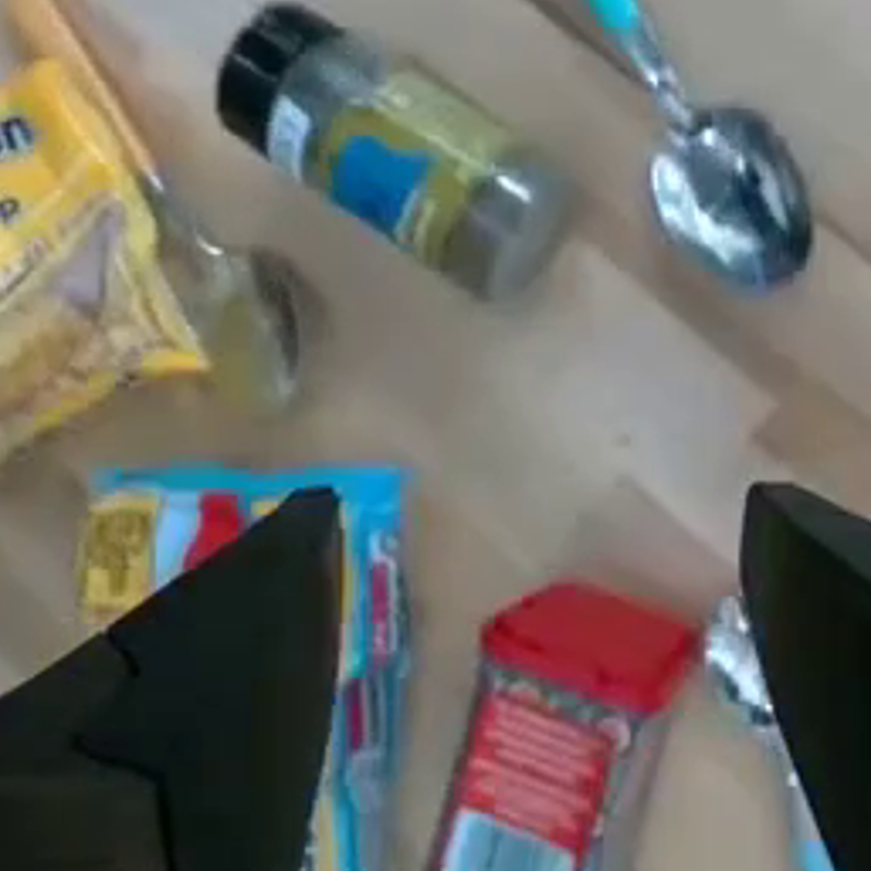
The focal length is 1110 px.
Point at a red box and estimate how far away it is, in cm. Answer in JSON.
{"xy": [537, 740], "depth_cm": 26.0}
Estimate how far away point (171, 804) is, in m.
0.061
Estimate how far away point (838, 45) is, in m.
0.296
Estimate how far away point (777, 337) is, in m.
0.303
